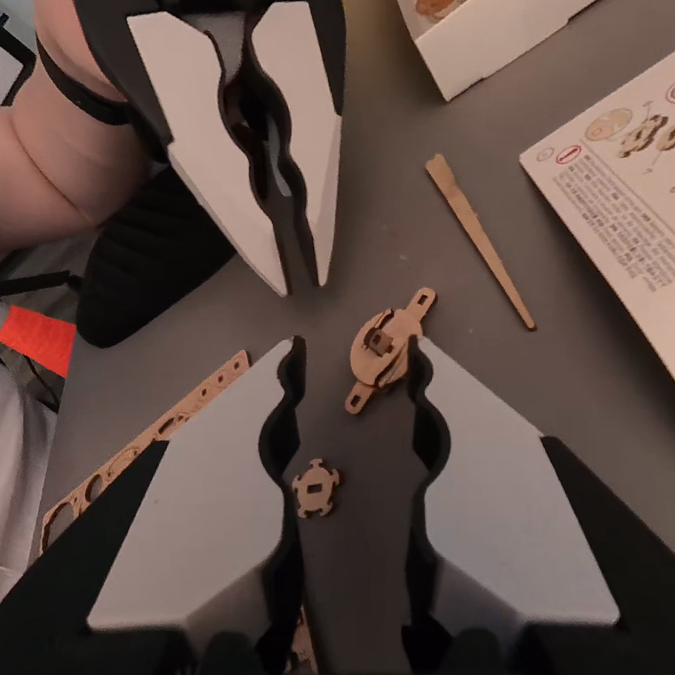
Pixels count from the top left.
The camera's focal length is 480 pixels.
[request] Is the assembly seen at (386,353) less than 400 mm away from where the picture was taken? Answer yes or no.
[reply] yes
[request] Point (97,294) farther than point (152,571) by, in millimetres? Digits only.
[reply] 288
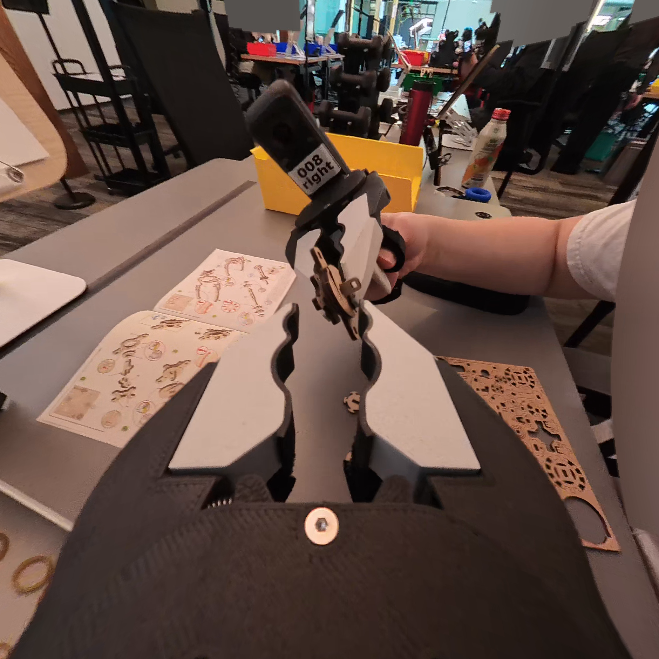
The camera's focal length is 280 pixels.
[request] Is the yellow bin seen at (376,157) less than 1400 mm away from where the picture was taken? Answer yes or no.
[reply] yes
[request] Point (57,2) farther than the black pouch seen at (467,295) by, in millimetres? Digits only.
[reply] 2666
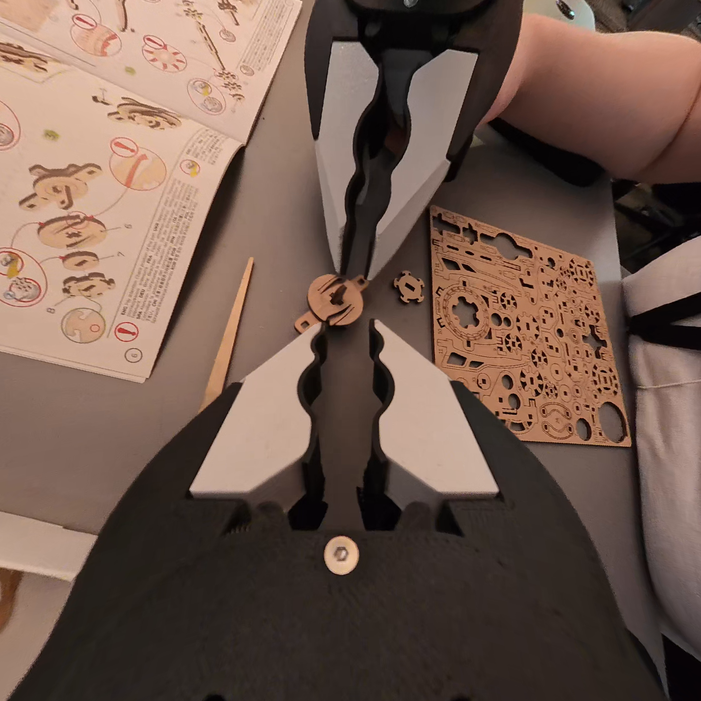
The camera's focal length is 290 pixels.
[request] Is point (548,548) less than 100 mm away from where the picture was taken? Answer yes or no.
[reply] yes
